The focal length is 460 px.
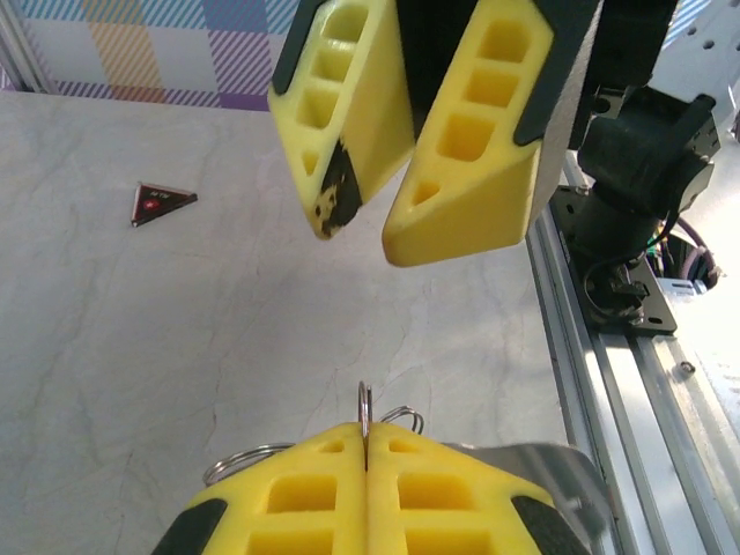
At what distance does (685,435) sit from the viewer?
0.304 metres

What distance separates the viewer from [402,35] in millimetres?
124

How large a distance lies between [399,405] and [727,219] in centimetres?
43.0

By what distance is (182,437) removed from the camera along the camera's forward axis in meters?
0.293

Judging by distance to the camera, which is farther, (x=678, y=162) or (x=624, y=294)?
(x=624, y=294)

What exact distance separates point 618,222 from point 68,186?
1.774 feet

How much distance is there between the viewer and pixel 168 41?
650 mm

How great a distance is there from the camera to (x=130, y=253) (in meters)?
0.413

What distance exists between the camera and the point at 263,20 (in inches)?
24.28

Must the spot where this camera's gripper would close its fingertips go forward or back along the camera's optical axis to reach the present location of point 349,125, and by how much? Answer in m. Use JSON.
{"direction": "forward", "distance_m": 0.020}

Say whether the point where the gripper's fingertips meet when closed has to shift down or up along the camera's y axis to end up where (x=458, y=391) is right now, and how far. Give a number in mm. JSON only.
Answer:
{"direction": "down", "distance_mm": 45}

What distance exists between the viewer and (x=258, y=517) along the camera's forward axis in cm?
6.0

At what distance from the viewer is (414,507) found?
7.2 cm

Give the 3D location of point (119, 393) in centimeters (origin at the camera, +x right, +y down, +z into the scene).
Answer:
(-16.9, 8.0, 31.3)

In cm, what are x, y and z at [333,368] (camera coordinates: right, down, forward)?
(-2.2, 6.6, 33.4)

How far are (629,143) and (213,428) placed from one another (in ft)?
1.167

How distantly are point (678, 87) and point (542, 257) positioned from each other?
0.549 ft

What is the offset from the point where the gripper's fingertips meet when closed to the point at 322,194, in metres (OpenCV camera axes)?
(-0.011, -0.056, 0.018)

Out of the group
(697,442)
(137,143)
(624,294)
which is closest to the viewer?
(697,442)

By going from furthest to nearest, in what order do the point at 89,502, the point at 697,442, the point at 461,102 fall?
the point at 697,442 > the point at 89,502 > the point at 461,102

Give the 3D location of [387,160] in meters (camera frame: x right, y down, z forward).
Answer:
(0.008, -0.036, 0.139)

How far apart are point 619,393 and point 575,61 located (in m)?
0.301

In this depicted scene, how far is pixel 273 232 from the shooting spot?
440 mm

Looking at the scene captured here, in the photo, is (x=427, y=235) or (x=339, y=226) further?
(x=339, y=226)

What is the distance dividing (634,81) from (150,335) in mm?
342

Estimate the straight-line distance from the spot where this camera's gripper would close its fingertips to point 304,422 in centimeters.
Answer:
22.3

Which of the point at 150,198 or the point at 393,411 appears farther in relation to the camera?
the point at 150,198
